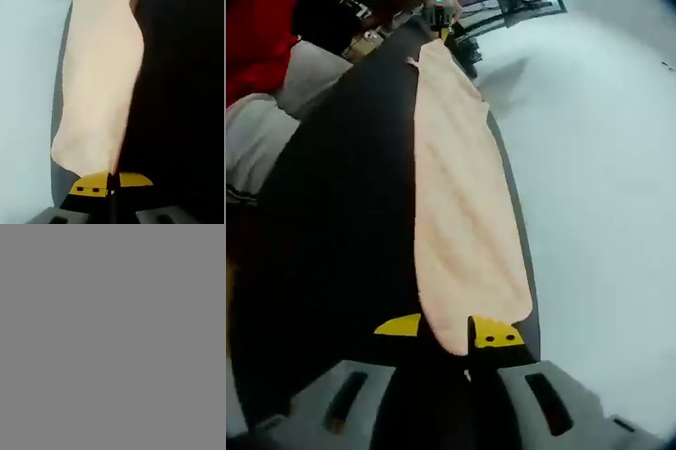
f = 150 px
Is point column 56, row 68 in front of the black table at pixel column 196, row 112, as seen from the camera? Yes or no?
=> no
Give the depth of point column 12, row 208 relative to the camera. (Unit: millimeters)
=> 446
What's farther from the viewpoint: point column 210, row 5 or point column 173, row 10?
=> point column 173, row 10
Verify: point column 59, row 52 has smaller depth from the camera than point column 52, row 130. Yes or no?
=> no
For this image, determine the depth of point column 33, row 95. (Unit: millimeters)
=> 620
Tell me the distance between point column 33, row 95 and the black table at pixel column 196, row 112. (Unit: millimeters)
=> 688
